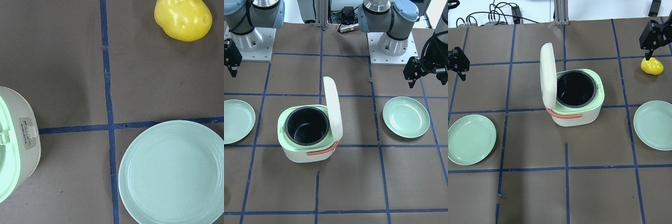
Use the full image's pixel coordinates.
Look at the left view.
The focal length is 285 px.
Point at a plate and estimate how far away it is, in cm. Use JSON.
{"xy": [178, 176], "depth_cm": 50.2}
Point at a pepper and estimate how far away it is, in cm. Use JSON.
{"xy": [183, 17], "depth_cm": 43.1}
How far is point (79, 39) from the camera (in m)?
0.479
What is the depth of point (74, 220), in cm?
51.9
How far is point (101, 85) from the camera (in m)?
0.489
